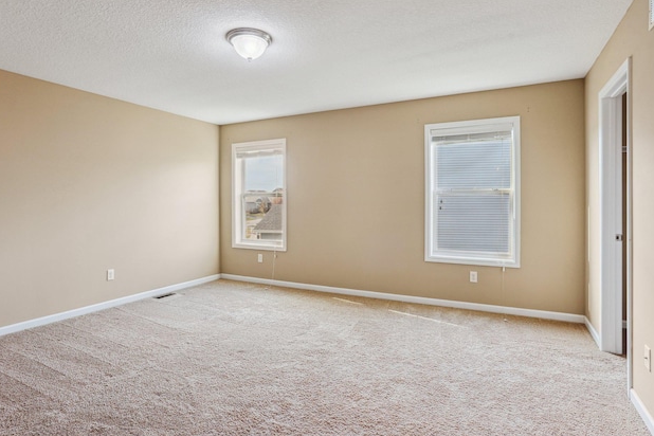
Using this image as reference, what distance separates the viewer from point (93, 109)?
4120 mm

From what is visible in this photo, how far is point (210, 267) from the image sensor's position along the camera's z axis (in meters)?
5.75

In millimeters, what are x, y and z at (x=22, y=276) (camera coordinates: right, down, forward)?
(-2986, 578, 3563)

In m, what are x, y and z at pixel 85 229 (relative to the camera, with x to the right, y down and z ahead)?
(-2.72, 0.13, 4.07)

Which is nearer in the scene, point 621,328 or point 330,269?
point 621,328

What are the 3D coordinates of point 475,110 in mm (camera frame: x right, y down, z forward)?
(1683, -1214, 4081)

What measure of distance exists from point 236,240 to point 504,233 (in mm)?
3872

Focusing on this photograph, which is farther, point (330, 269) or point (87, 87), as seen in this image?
point (330, 269)

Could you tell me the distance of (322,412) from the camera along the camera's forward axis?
2.14m

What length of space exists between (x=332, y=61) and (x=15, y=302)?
3786mm

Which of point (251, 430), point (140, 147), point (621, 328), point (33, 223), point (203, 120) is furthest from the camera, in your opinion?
point (203, 120)

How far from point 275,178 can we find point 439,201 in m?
2.46

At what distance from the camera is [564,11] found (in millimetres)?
2385

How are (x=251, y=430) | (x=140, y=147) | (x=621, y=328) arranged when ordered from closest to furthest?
(x=251, y=430)
(x=621, y=328)
(x=140, y=147)

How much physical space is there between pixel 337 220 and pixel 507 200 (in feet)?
6.87

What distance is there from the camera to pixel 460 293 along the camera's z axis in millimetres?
4201

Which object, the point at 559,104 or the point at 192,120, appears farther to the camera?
the point at 192,120

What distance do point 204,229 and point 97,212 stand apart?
1.64m

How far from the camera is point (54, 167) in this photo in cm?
378

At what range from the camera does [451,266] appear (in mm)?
4242

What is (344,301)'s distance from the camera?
14.9ft

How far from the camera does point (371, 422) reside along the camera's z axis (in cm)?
203

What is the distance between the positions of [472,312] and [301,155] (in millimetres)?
3014
